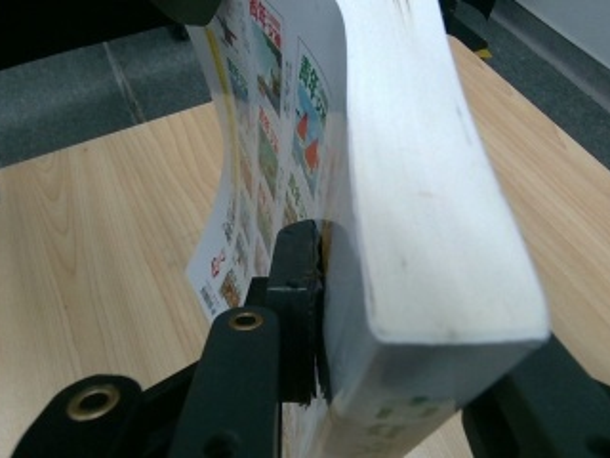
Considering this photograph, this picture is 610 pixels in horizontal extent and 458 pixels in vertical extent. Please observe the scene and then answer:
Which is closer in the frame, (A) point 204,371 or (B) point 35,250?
(A) point 204,371

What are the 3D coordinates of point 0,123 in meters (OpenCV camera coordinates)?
(-0.920, -0.321, 1.272)

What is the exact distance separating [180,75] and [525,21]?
124.5 centimetres

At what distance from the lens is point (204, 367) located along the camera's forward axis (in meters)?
0.06

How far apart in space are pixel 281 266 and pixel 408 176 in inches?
1.39

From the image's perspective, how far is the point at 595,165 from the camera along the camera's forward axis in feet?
1.27

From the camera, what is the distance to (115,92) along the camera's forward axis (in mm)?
1344

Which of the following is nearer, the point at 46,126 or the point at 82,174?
the point at 82,174

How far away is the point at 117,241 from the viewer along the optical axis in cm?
34.2

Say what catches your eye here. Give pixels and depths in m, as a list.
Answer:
- book (410, 172): 0.062 m

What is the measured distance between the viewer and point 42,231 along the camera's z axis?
34.6cm

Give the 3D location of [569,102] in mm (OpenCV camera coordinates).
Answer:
(861, -413, 1312)

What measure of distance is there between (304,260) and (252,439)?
42 millimetres

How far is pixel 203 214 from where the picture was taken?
357mm

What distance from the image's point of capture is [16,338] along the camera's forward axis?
0.978 feet

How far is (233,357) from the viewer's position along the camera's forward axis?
0.210ft

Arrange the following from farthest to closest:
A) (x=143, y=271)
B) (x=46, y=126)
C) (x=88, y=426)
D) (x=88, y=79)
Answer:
(x=88, y=79) > (x=46, y=126) > (x=143, y=271) > (x=88, y=426)

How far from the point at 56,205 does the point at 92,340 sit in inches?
5.27
